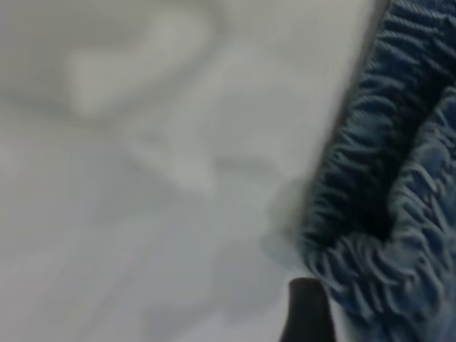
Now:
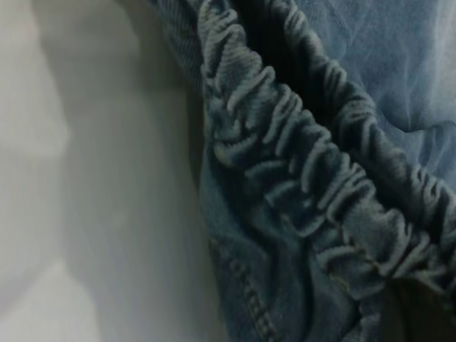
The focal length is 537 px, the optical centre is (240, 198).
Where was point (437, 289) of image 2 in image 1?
on the gripper
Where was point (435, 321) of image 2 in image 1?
on the gripper
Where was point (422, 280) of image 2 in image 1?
moved
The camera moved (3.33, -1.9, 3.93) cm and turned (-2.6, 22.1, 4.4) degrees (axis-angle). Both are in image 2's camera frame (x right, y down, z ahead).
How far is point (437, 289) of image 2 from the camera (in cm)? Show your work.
Match in image 1: it moves with the camera, so can't triangulate
Estimated depth ≈ 12.1 cm
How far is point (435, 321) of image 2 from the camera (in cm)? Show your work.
Match in image 1: it moves with the camera, so can't triangulate
Estimated depth ≈ 10.6 cm
